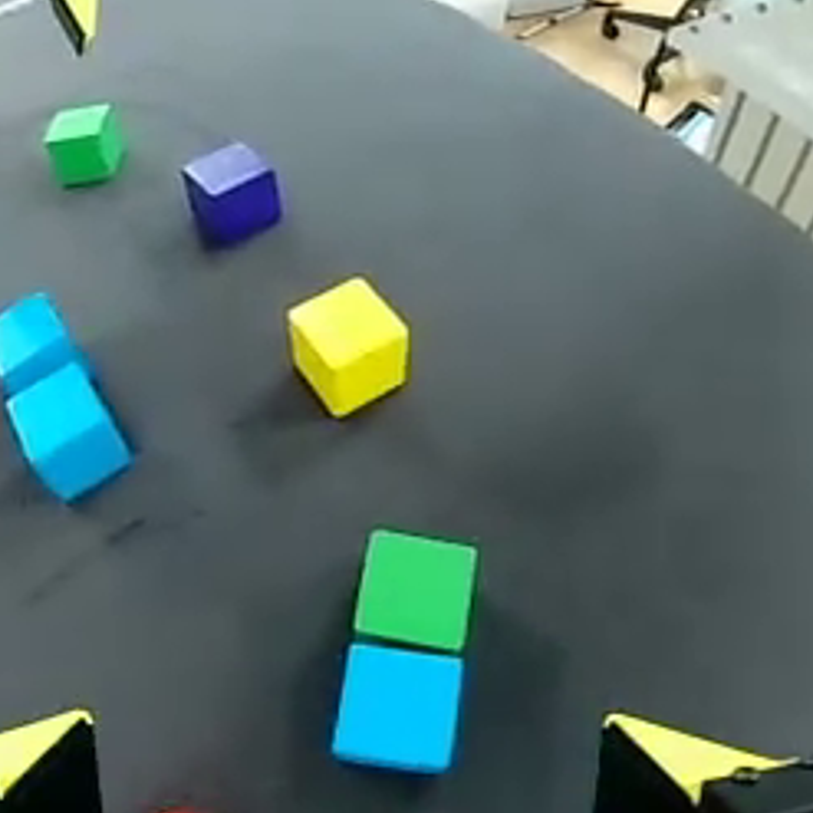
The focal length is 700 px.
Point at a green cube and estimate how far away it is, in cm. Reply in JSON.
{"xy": [413, 590], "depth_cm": 18.7}
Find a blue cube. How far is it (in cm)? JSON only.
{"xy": [396, 722], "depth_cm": 17.1}
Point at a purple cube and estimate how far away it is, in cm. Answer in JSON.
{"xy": [235, 195], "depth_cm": 27.2}
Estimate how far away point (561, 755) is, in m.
0.191
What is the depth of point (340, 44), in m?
0.379
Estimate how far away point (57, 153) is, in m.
0.303
